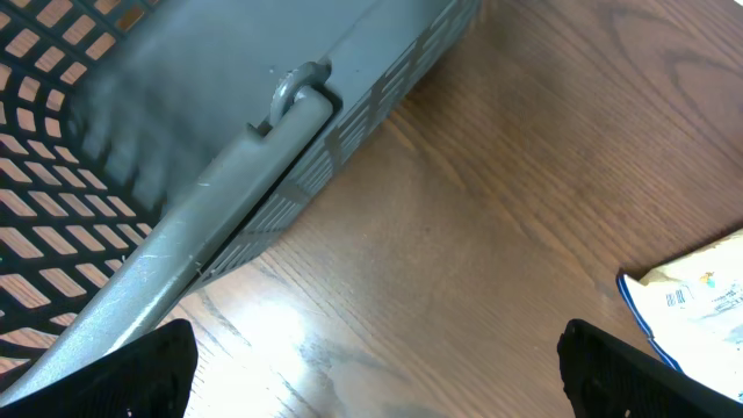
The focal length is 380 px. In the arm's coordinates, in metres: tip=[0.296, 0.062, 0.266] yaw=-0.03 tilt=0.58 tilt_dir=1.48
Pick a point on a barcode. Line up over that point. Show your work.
Barcode: pixel (675, 297)
Where the gripper would land: (359, 280)
Offset right in the image: about 0.287 m
Offset up in the image: about -0.012 m
Image right, in the arm's axes = (cos(yaw), sin(yaw)) = (cos(-0.03), sin(-0.03)) = (1.000, -0.030)
Image up, in the arm's axes = (-sin(yaw), cos(yaw)) = (0.030, 1.000)
Move = offset right * image right + offset up * image up = 0.287 * (1.000, -0.030) + (-0.012) * (0.030, 1.000) = (0.287, -0.021) m
Goal = tip + move = (0.296, 0.062) + (0.287, -0.021) = (0.583, 0.041) m
Length of the move = sqrt(0.287^2 + (-0.021)^2) = 0.288 m
Lined up before the move (within 0.02 m)? 0.288 >= 0.02, so no
